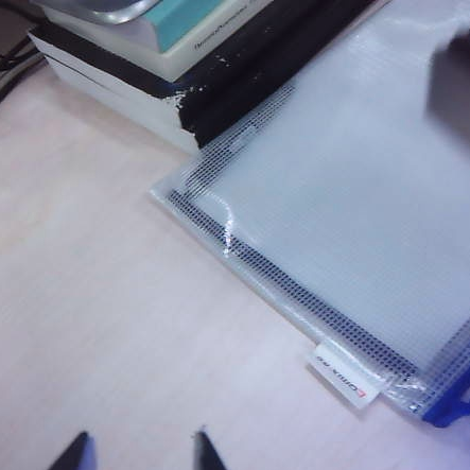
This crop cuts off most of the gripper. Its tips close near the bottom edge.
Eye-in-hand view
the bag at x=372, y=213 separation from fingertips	0.27 metres.
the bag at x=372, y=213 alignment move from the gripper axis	Right: 0.13 metres and down: 0.05 metres.
